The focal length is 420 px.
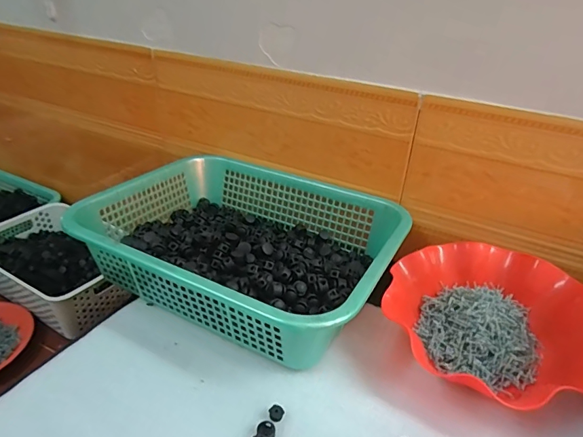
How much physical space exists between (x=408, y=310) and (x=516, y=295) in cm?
14.4

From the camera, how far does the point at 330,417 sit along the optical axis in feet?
1.333

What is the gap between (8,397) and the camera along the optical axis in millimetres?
413

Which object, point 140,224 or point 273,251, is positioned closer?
point 273,251

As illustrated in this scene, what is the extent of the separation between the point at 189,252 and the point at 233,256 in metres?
0.065

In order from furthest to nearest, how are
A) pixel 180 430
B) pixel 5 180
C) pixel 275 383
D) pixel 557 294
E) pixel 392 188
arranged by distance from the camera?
pixel 5 180 > pixel 392 188 > pixel 557 294 > pixel 275 383 > pixel 180 430

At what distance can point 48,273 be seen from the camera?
78.9 cm

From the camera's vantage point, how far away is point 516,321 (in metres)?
0.482

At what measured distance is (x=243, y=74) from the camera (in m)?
0.639

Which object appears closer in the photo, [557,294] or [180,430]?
[180,430]

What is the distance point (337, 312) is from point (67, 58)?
782 millimetres

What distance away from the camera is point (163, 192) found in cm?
66.7

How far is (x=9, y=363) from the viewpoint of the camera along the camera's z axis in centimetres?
68.9

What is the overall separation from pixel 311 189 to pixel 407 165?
0.505 ft

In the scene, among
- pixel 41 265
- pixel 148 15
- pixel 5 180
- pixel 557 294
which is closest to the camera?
pixel 557 294

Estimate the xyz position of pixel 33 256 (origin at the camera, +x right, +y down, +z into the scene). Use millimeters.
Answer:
(-496, 74, 804)

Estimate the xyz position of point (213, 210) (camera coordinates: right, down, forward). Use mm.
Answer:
(-134, -13, 715)

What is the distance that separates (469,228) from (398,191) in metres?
0.110

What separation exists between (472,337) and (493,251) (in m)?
0.138

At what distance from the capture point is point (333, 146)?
2.052 ft

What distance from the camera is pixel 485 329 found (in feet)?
1.476

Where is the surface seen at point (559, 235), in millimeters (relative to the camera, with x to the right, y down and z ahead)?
(337, 22, 519)

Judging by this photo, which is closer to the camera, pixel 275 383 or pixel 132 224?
pixel 275 383
